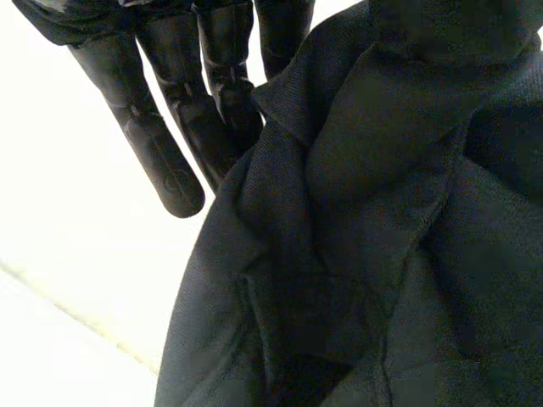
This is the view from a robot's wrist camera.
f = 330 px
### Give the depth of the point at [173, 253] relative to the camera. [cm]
53.4 centimeters.

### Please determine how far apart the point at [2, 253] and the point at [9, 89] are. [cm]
23.2 centimeters.

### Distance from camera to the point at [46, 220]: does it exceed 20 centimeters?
Yes.

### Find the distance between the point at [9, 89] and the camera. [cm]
45.9 centimeters.

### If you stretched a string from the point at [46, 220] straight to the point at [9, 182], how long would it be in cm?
7.0 centimeters.

